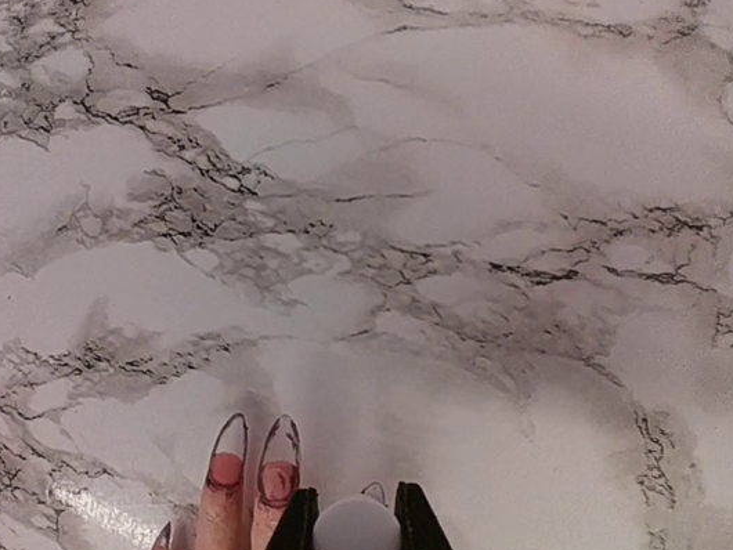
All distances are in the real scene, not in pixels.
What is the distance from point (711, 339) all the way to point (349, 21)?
0.179 m

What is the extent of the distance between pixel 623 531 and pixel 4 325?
0.265 meters

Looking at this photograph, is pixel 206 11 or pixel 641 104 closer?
pixel 641 104

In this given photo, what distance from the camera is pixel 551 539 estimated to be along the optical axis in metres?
0.140

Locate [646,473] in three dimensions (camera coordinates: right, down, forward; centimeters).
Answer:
(9.9, 7.0, 13.9)

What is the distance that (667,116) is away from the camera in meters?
0.149

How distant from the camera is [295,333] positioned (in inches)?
6.16

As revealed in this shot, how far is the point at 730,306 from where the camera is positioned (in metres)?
0.140

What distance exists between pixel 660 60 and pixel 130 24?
22.7 centimetres

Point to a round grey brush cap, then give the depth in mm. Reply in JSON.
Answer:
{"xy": [357, 534], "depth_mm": 73}

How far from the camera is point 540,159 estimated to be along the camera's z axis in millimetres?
153

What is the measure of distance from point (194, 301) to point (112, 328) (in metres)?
0.038

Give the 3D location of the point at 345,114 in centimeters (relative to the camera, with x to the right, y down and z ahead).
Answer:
(-0.7, -5.7, 16.2)

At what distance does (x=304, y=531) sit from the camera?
71 millimetres

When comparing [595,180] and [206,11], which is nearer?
[595,180]

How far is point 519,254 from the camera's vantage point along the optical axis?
15.1 centimetres

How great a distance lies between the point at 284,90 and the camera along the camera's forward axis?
16.5cm
